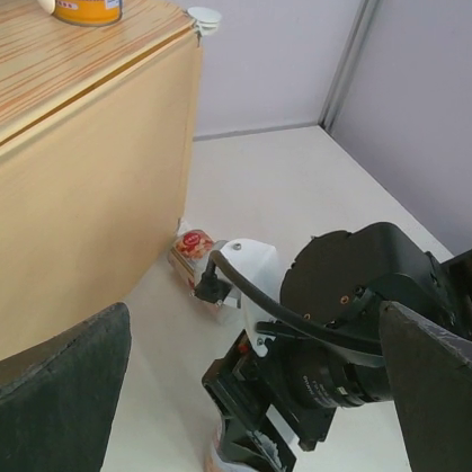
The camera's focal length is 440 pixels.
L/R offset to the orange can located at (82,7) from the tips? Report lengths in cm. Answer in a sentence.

Seen from the wrist camera, the orange can located at (82,7) is offset from the fingertips by 15.0 centimetres left.

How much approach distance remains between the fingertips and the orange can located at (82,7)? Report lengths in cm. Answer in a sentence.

Projected onto the approach axis, the distance from the fingertips to the orange can located at (82,7) comes to 33.1 centimetres.

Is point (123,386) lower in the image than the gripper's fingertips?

Yes.

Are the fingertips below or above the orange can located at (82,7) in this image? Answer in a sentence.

In the image, the fingertips are below the orange can located at (82,7).

